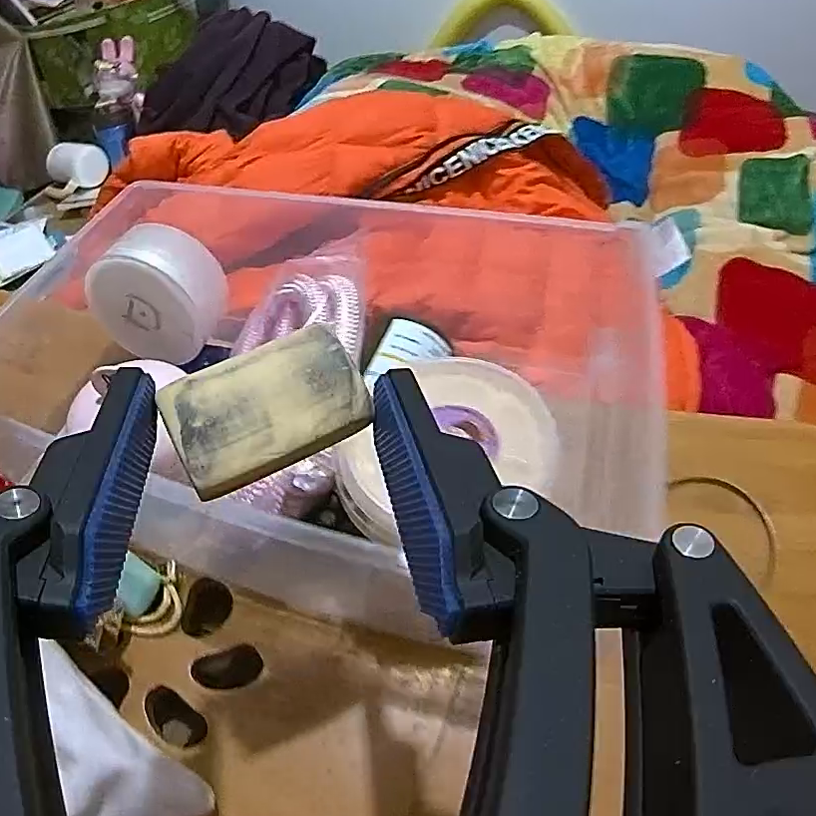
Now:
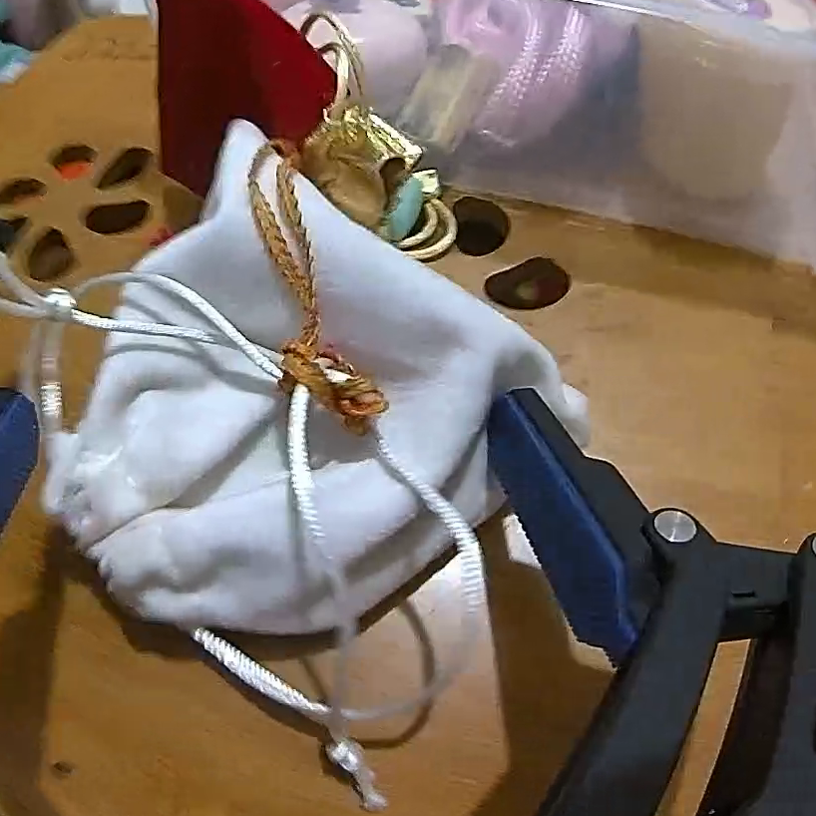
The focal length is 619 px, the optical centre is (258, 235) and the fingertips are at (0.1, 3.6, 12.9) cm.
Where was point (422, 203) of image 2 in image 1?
[159, 587]
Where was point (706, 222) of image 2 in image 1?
[411, 626]
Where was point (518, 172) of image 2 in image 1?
[250, 564]
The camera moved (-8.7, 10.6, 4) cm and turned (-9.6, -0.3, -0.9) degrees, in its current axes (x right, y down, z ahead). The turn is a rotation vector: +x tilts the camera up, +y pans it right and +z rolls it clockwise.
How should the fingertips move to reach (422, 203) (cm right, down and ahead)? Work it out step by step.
In image 1: (159, 587)
Lens distortion: too large to triangulate
Depth by eye ≈ 18.2 cm
Right of the camera = (x − centre x) × depth ÷ focal length = (422 − 258) × 18.2 ÷ 619 = 4.8 cm
Down from the camera = (y − centre y) × depth ÷ focal length = (203 − 235) × 18.2 ÷ 619 = -0.9 cm
Offset = (right, down, depth) − fingertips = (4.8, -0.9, 18.2) − (0.1, 3.6, 12.9) = (4.7, -4.5, 5.3) cm
Between the fingers? no
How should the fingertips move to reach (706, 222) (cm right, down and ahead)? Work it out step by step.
In image 1: (411, 626)
Lens distortion: too large to triangulate
Depth by eye ≈ 15.3 cm
Right of the camera ≈ 13.7 cm
Down from the camera ≈ -0.4 cm
Offset = (right, down, depth) − fingertips = (13.7, -0.4, 15.3) − (0.1, 3.6, 12.9) = (13.6, -4.0, 2.4) cm
Between the fingers? no
